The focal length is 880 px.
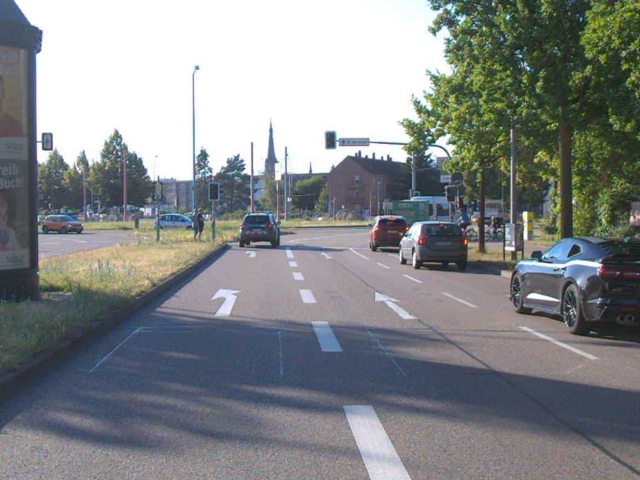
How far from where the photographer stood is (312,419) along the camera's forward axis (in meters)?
6.96

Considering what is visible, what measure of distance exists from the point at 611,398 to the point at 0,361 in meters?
5.54

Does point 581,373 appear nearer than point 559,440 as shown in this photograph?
No

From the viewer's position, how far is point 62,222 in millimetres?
71087

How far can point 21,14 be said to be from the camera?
14171 millimetres

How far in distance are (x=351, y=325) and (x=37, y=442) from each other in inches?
288

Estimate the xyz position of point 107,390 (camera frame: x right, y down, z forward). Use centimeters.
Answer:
(-194, 131, 801)

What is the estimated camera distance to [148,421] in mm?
6784

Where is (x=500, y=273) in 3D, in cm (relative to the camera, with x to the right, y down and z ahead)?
(524, 92, 2605)

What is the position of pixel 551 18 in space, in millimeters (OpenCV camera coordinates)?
(5886, -5377, 22731)

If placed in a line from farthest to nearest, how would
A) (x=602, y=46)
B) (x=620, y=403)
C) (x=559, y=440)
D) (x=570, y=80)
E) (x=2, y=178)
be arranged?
(x=570, y=80)
(x=602, y=46)
(x=2, y=178)
(x=620, y=403)
(x=559, y=440)

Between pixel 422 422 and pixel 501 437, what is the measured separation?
0.73 metres

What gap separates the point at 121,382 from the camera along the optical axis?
27.3 feet

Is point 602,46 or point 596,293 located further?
point 602,46

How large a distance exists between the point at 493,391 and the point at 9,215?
29.1 feet

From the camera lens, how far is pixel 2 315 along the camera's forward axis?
11280 mm

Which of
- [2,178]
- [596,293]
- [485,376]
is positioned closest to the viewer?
[485,376]

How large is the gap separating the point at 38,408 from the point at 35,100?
8.33m

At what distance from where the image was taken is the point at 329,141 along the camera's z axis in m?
50.1

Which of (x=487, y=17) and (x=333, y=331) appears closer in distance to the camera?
(x=333, y=331)

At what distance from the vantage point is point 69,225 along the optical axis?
7095 cm

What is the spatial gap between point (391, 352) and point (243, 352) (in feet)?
5.68

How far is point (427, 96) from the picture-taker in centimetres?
3554
